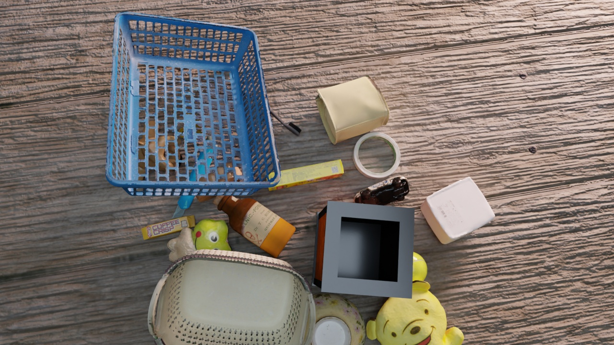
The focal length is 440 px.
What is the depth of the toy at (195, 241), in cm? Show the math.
Opposite edges: (167, 244), (227, 232)
True size: about 11.3 cm
Size in the image = sqrt((227 - 167)^2 + (244 - 232)^2) = 61 px
Depth = focal length * true size / size in the image = 440 * 11.3 / 61 = 81.5 cm
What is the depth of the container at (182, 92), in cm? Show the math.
Opposite edges: (193, 20), (193, 196)
True size: about 30.5 cm
Size in the image = 196 - 20 = 176 px
Depth = focal length * true size / size in the image = 440 * 30.5 / 176 = 76.2 cm
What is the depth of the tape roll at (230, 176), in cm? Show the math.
Opposite edges: (198, 201), (240, 170)
True size: about 9.7 cm
Size in the image = sqrt((240 - 198)^2 + (201 - 170)^2) = 52 px
Depth = focal length * true size / size in the image = 440 * 9.7 / 52 = 82.1 cm
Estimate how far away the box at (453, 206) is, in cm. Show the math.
Opposite edges: (428, 225), (483, 194)
True size: about 12.3 cm
Size in the image = sqrt((483 - 428)^2 + (225 - 194)^2) = 63 px
Depth = focal length * true size / size in the image = 440 * 12.3 / 63 = 85.9 cm
